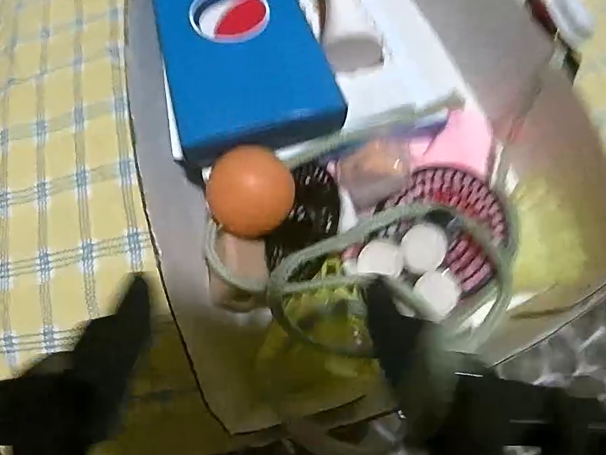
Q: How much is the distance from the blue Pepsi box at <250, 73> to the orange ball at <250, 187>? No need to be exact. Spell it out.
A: six centimetres
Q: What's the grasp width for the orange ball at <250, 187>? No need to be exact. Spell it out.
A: four centimetres
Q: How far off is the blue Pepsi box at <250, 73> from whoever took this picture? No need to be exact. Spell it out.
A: nineteen centimetres
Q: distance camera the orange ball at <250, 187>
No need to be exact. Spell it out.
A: seventeen centimetres
